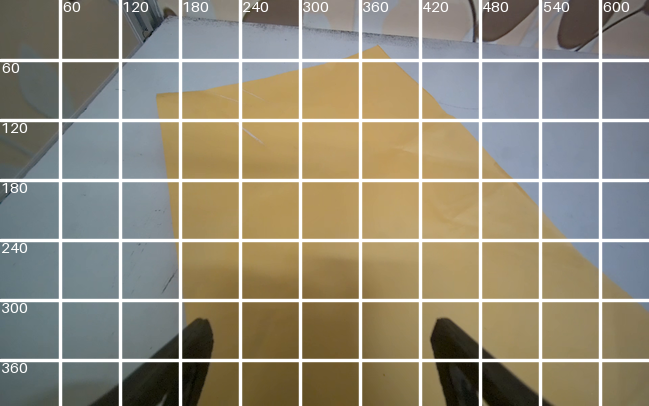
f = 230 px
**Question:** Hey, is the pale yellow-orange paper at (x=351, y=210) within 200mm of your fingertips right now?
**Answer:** yep

